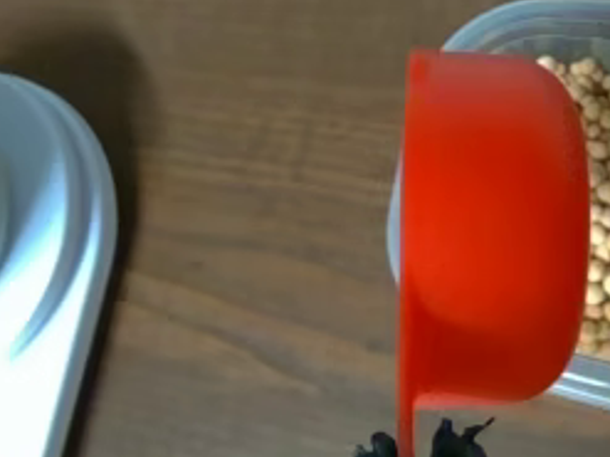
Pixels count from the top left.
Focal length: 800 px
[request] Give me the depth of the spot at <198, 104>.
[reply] 14.3 inches
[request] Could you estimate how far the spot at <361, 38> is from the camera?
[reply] 13.5 inches
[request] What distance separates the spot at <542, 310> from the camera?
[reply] 3.6 inches
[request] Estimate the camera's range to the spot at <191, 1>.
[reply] 14.9 inches
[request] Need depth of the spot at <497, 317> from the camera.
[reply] 3.6 inches
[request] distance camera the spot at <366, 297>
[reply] 12.5 inches
